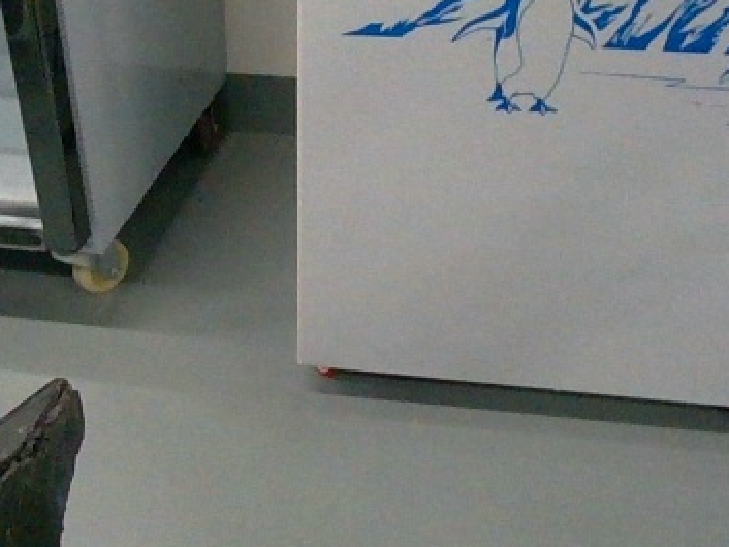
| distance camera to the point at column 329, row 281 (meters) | 0.75 |
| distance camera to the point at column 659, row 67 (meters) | 0.61 |
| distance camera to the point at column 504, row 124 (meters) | 0.65 |
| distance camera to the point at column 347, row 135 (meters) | 0.67 |
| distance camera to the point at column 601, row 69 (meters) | 0.61 |
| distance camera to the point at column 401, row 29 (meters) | 0.61 |
